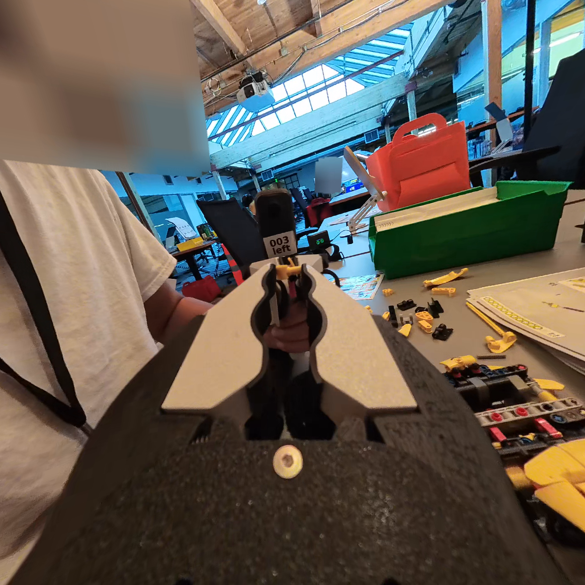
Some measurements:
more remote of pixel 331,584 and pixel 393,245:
pixel 393,245
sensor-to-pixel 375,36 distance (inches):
156.3
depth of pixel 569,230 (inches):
17.8
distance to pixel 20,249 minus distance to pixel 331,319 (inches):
4.1
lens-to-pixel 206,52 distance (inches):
151.4
